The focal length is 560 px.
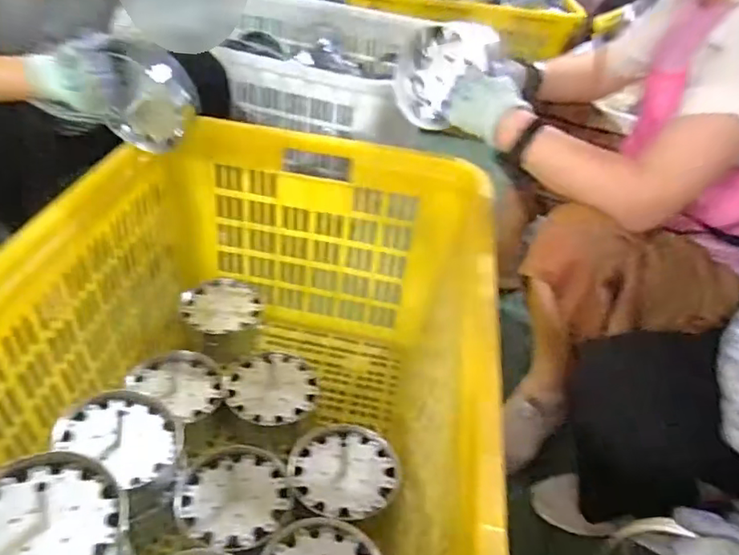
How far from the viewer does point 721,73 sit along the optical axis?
741 millimetres

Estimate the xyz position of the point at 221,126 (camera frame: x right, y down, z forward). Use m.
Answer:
(-0.269, -0.270, 0.988)

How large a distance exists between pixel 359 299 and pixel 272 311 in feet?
0.62

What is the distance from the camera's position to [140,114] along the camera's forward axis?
0.82m

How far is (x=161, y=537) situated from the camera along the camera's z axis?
78.7cm

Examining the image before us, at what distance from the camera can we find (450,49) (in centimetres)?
96.5

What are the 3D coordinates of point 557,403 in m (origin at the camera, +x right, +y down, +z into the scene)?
(0.312, 0.213, 0.954)

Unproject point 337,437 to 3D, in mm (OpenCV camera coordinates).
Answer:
(-53, 256, 876)

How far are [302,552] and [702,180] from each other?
0.71 metres

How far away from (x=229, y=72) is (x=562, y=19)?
1.21 metres

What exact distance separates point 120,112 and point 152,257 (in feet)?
0.90

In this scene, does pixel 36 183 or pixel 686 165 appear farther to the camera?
pixel 36 183

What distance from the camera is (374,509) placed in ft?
2.59

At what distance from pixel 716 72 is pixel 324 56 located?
97.7cm

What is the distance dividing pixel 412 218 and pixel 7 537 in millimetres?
768

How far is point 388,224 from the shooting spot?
1.05 meters

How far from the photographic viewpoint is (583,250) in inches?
29.14

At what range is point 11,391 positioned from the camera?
643mm

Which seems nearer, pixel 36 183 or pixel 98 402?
pixel 98 402

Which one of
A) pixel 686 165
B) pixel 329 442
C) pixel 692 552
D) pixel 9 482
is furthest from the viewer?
pixel 329 442

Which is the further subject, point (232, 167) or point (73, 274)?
point (232, 167)

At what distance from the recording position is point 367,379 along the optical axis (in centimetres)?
107.8

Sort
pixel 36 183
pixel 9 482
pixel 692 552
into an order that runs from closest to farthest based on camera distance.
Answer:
pixel 692 552 < pixel 9 482 < pixel 36 183
